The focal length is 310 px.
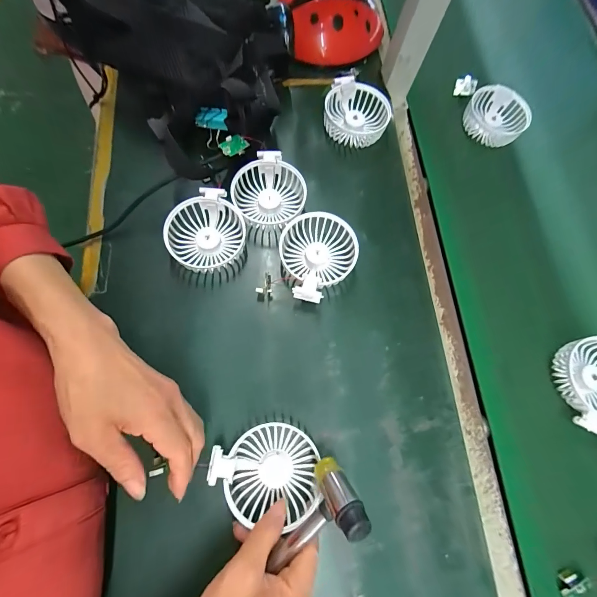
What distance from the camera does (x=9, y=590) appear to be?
183 millimetres

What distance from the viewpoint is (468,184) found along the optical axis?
1.573 ft

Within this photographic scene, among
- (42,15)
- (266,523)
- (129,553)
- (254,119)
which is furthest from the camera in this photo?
(42,15)

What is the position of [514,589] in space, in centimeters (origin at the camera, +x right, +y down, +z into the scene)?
(20.8, 28.0, 29.5)

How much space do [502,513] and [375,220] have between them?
0.346 meters

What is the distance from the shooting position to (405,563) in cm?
29.2

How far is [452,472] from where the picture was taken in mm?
317

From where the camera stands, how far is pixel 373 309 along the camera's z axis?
365mm

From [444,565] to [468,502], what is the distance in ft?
0.200

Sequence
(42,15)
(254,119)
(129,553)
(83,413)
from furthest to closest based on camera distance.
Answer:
(42,15)
(254,119)
(129,553)
(83,413)

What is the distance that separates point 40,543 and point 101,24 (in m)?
0.504

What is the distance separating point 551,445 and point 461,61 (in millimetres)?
536

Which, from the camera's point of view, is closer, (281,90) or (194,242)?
(194,242)

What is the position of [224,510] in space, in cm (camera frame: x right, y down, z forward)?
(-7.7, 22.0, 31.9)

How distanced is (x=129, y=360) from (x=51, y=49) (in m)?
0.958

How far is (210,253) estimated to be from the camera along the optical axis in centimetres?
37.0

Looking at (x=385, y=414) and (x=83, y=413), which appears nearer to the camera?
(x=83, y=413)

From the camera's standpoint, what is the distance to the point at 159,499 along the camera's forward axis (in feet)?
1.023

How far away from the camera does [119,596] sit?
27.5 cm

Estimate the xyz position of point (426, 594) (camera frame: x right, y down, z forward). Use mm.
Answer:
(119, 274, 285)

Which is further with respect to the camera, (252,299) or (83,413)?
(252,299)

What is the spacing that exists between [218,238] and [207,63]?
0.199 metres

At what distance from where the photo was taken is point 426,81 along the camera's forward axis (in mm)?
445
